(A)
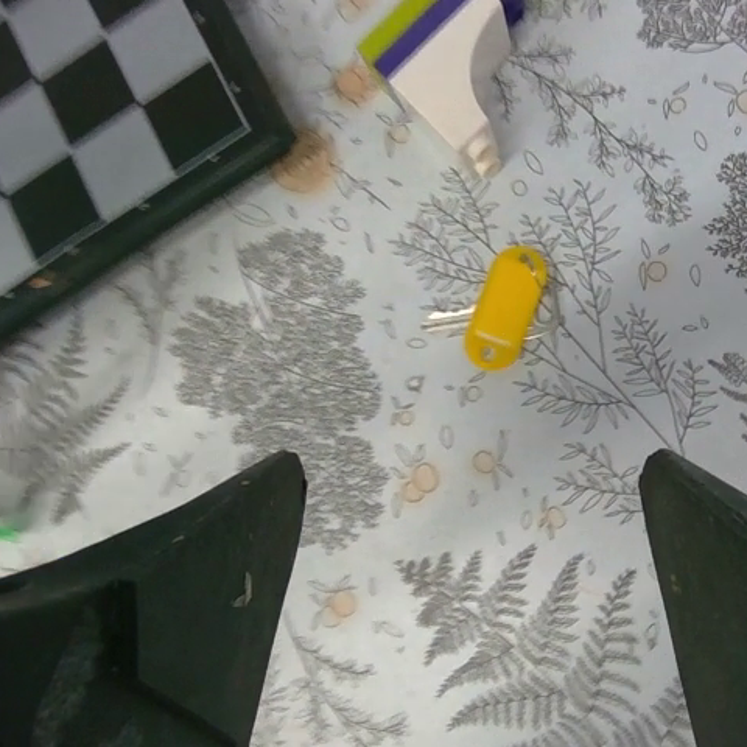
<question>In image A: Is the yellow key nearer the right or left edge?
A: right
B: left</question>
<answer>A</answer>
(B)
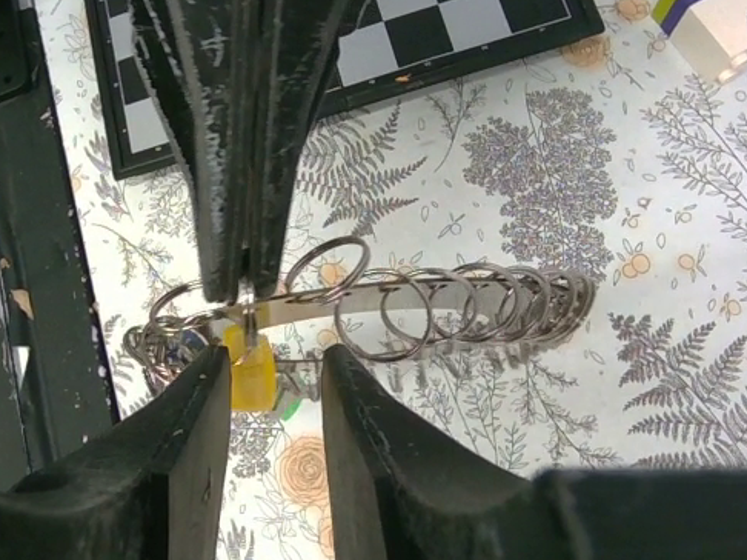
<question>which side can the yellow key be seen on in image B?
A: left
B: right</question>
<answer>A</answer>
